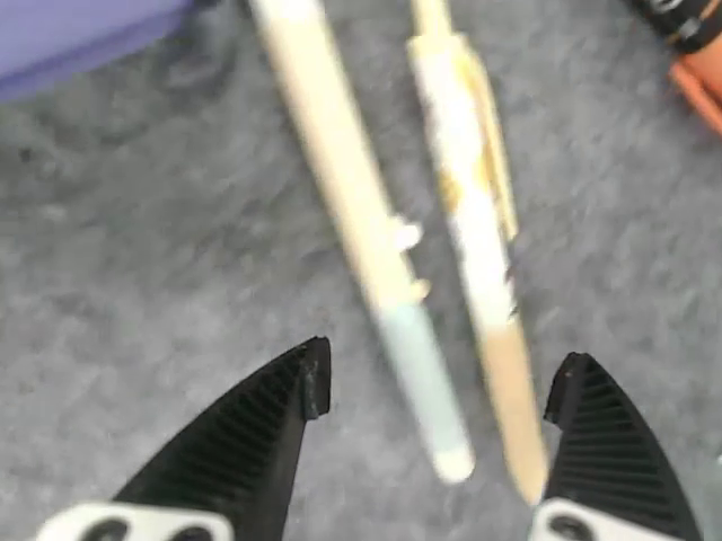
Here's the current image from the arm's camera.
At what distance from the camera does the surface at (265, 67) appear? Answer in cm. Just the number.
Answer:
12.6
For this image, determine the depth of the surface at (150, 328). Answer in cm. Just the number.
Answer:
15.5
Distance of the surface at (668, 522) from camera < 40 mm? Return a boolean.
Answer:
false
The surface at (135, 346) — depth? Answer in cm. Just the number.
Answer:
15.7
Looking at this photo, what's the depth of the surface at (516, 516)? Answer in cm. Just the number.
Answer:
19.1
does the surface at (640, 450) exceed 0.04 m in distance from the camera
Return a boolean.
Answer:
true
